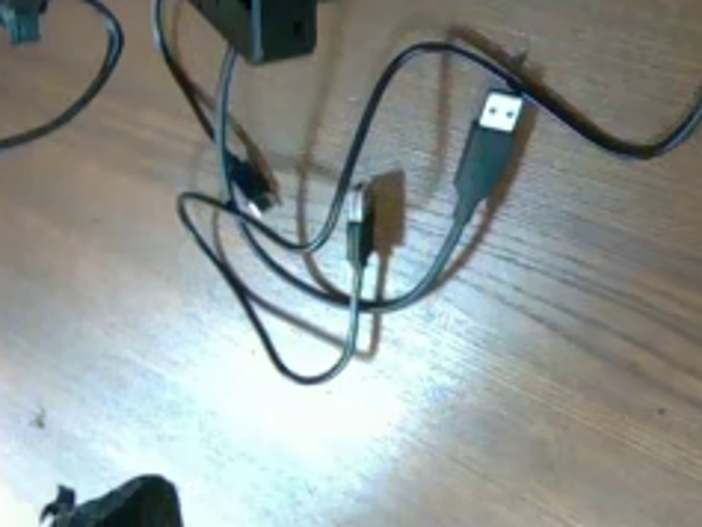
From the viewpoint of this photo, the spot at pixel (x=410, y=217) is 36.6cm away.
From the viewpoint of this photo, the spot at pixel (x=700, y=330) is 29.0cm away.
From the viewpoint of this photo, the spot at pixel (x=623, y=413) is 32.1cm away.
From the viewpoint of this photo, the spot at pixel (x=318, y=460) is 44.3cm away.
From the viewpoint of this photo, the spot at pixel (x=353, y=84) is 36.8cm away.
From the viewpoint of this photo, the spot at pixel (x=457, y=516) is 39.1cm away.
